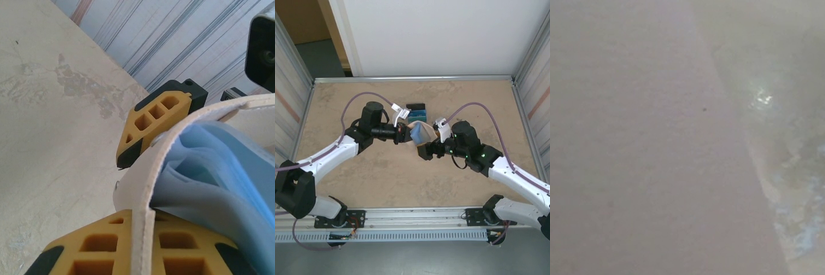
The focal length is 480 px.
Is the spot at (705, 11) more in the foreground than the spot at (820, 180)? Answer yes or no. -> no
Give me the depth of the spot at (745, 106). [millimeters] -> 394 mm
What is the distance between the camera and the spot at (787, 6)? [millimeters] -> 453 mm
